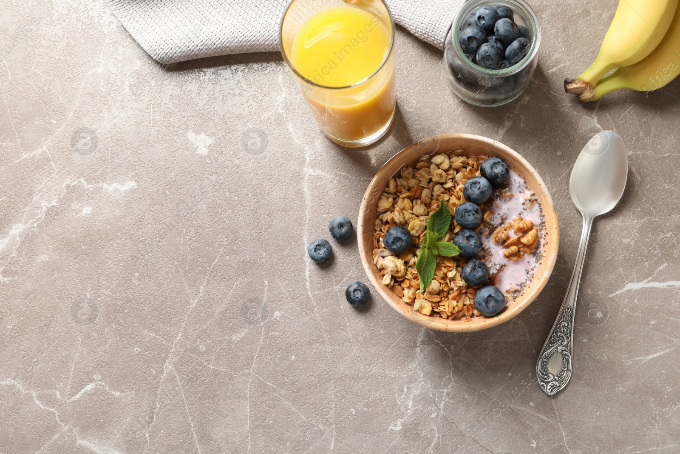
Q1. Could you tell me the width of the spoon bowl located at [600, 174]?
A1. 4.0 cm

Q2. Let's figure out how wide the mint leaf sprig is.
A2. 2.6 cm

Q3. Tell me how wide the ceramic bowl located at [471, 150] is.
A3. 14.2 cm

